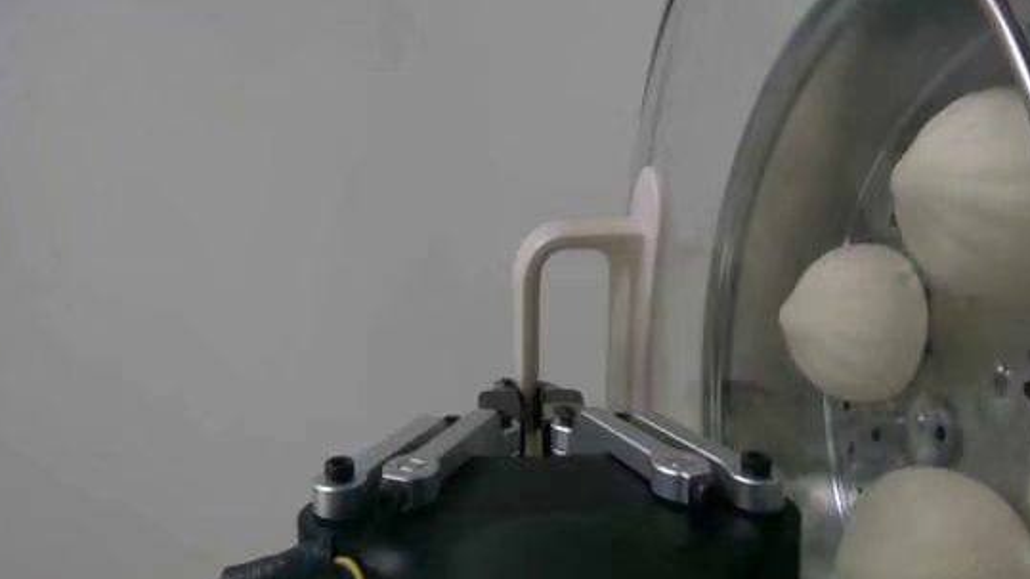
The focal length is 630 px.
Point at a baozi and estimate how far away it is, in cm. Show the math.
Location: (855, 321)
Opposite edges: (853, 245), (853, 402)
Apparent size = 402 - 245 = 157 px
True size ≈ 7.5 cm
Distance from the camera = focal length × true size / apparent size = 630 × 7.5 / 157 = 30.1 cm
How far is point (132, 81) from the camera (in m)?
0.558
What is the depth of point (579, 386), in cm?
58.7
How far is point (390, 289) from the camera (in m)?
0.580
